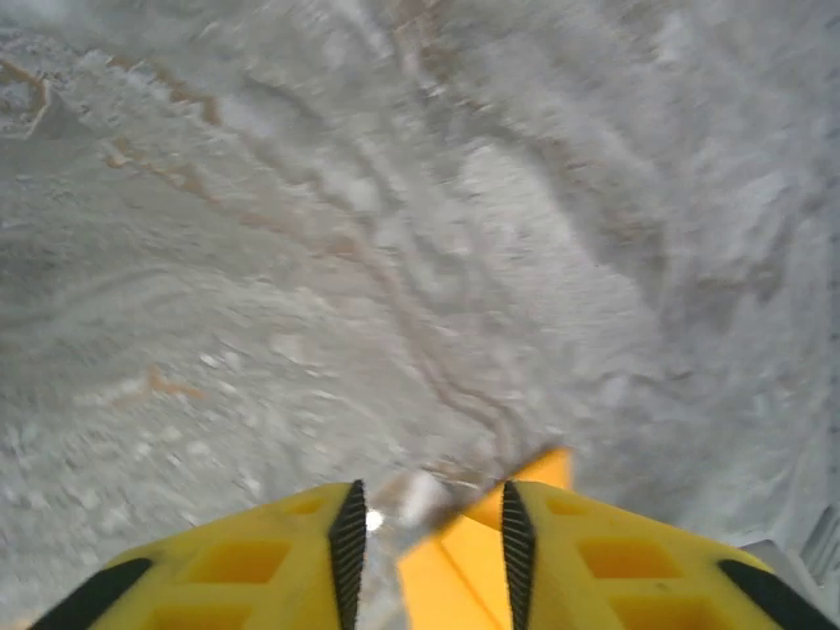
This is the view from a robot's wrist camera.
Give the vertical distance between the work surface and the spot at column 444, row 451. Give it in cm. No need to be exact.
It's 0cm up.
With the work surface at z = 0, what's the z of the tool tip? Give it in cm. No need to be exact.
The drop is 7cm.
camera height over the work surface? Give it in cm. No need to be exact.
The camera is at 14cm.
